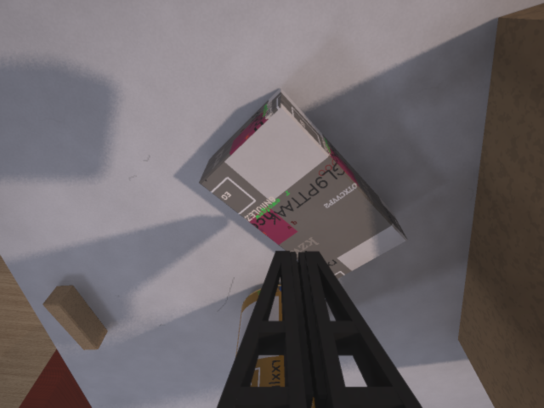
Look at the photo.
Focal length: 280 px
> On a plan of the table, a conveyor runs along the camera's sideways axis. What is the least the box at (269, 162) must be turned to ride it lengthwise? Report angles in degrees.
46
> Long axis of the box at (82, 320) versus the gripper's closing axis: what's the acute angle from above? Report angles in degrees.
84
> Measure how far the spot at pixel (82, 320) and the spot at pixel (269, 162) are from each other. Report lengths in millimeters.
170
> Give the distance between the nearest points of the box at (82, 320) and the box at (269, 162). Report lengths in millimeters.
129
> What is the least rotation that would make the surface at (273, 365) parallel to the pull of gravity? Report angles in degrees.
0
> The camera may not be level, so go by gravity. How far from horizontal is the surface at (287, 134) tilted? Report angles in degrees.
0
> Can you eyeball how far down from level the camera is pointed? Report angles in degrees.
55
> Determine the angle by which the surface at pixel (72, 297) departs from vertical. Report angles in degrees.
0
